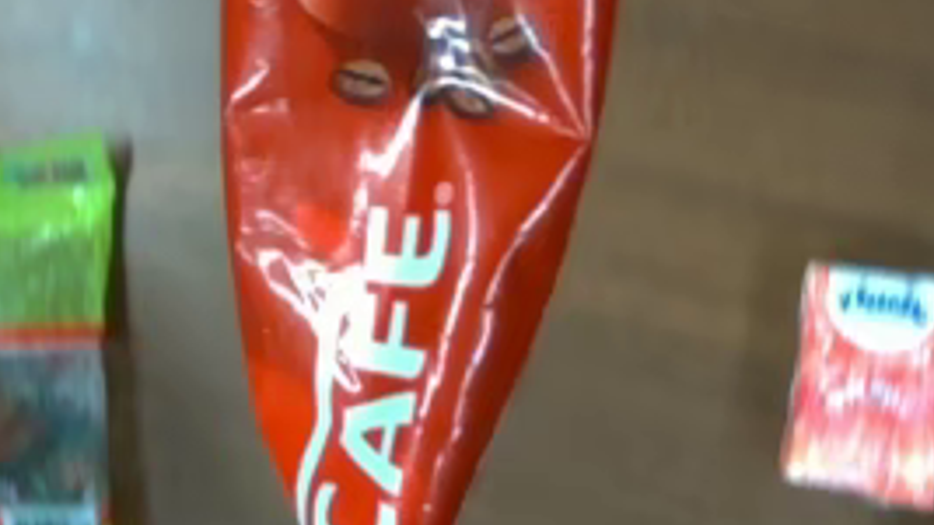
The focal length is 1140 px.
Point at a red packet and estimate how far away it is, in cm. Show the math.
Pixel: (883, 320)
Opposite edges: (859, 493), (890, 275)
Size in pixels = √((890 − 859)² + (493 − 275)²) = 220 px
Actual size ≈ 7.4 cm
Distance = focal length × actual size ÷ size in pixels = 1140 × 7.4 ÷ 220 = 38.3 cm
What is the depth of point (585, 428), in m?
0.428
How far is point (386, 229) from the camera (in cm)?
8.2
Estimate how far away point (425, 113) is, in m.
0.081
